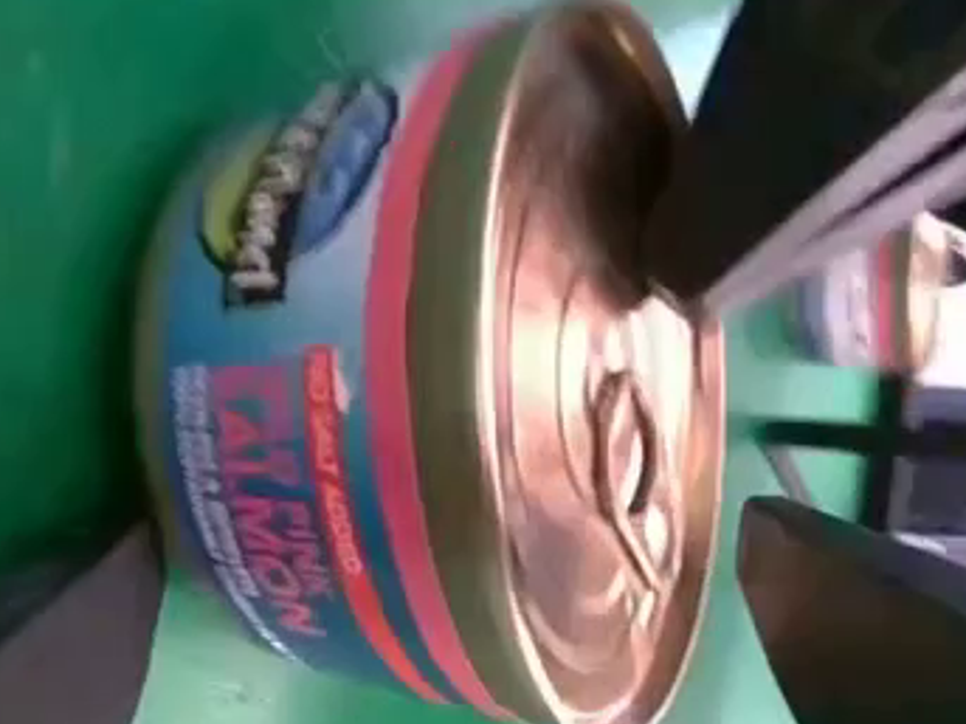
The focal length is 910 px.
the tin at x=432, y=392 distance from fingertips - 3 centimeters.
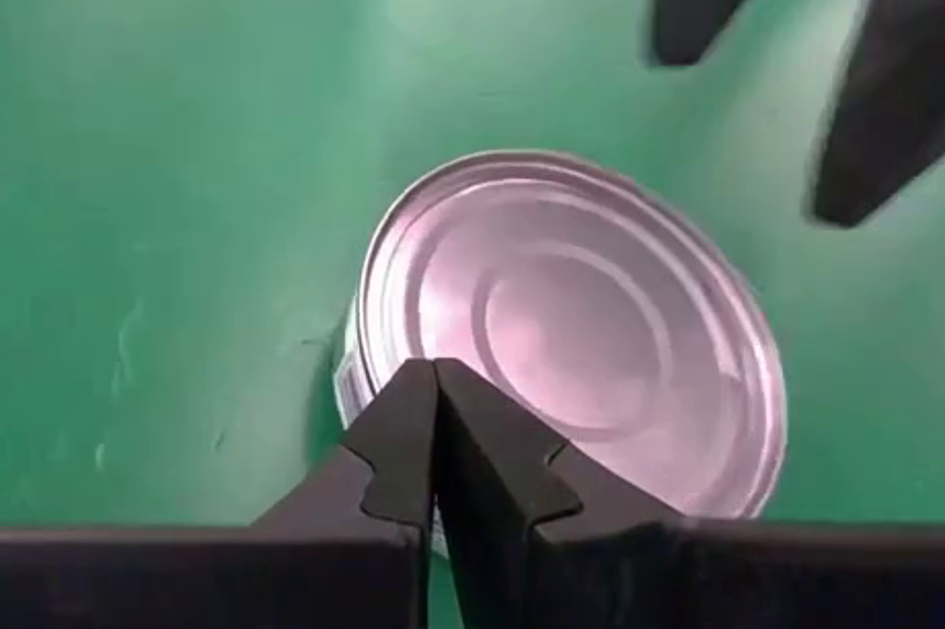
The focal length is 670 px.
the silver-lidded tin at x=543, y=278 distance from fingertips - 3 centimeters.
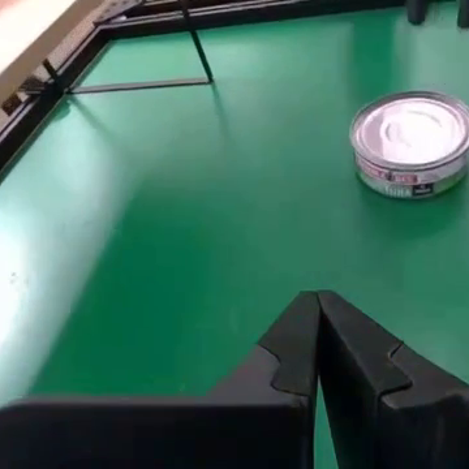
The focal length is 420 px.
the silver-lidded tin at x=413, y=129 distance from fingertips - 23 centimeters.
